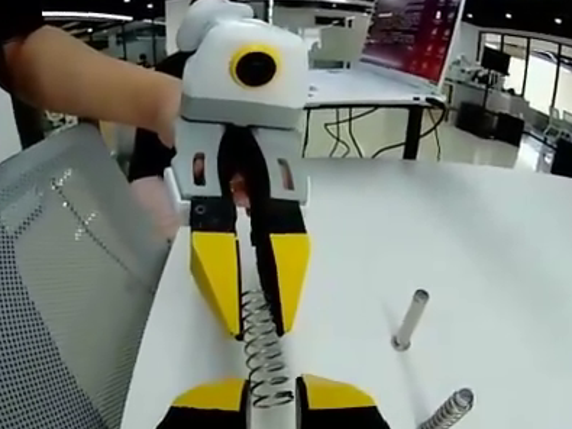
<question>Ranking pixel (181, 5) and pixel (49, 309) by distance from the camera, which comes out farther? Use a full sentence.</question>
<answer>In terms of distance to the camera, between pixel (181, 5) and pixel (49, 309) the larger belongs to pixel (181, 5).</answer>
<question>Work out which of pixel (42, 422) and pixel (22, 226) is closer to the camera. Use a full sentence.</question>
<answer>The nearer to the camera, of pixel (42, 422) and pixel (22, 226), is pixel (42, 422).</answer>
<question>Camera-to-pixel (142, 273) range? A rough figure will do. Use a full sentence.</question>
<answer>Looking through the camera, pixel (142, 273) is about 285 mm away.</answer>
